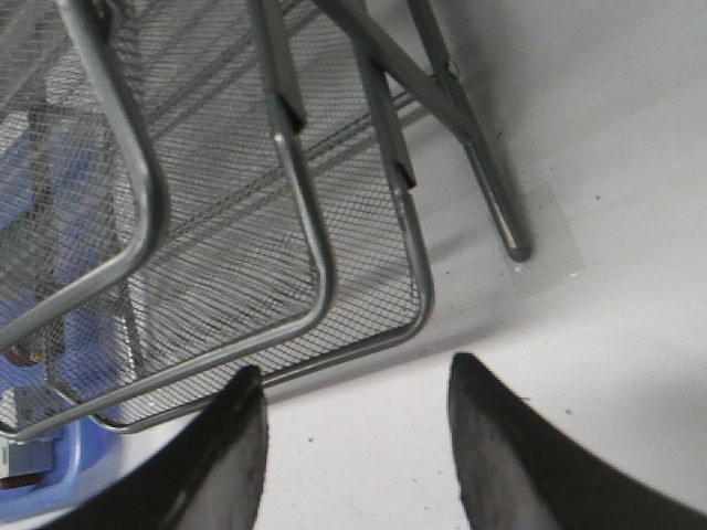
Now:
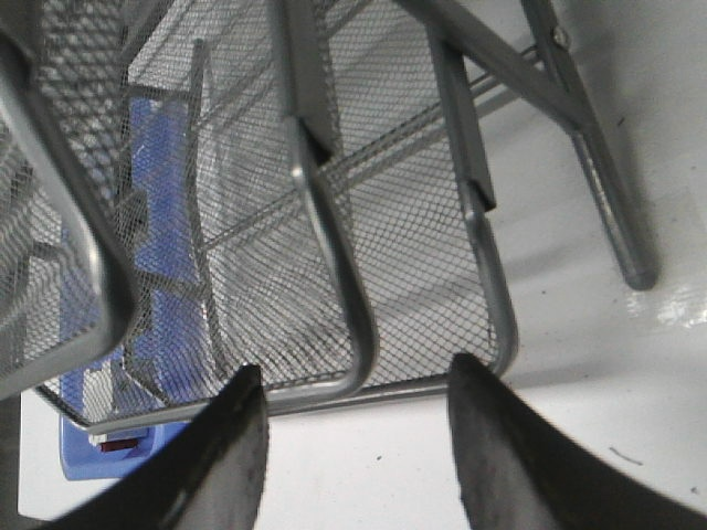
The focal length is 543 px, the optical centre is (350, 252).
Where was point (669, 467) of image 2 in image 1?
[550, 398]
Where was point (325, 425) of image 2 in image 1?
hidden
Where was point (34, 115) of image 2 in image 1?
[110, 64]
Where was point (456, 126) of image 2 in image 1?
[383, 124]
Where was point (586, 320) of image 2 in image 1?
[481, 291]
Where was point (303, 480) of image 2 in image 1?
hidden
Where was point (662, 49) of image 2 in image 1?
[526, 81]
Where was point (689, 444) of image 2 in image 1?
[563, 377]
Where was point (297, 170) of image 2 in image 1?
[279, 136]
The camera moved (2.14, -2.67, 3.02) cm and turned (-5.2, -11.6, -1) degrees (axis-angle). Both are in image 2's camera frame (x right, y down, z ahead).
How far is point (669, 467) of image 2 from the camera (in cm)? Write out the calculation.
In image 1: (550, 398)
Lens distortion: small
Without the rotation = (550, 398) rotated by (5.2, 11.6, 1) degrees = (678, 363)
Shift in y = 363 - 467 = -104 px
Pixels from centre = 363 - 252 = 111 px
Depth = (focal length * move down - pixels from centre * move ahead) / shift = (543 * (-2.67) - 111 * 3.02) / (-104) = (-1449.81 - 335.22) / (-104) = -1785.03 / (-104) = 17.2 cm
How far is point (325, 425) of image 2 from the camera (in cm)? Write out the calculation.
In image 1: hidden, so can't triangulate
Depth by eye ~ 29.4 cm
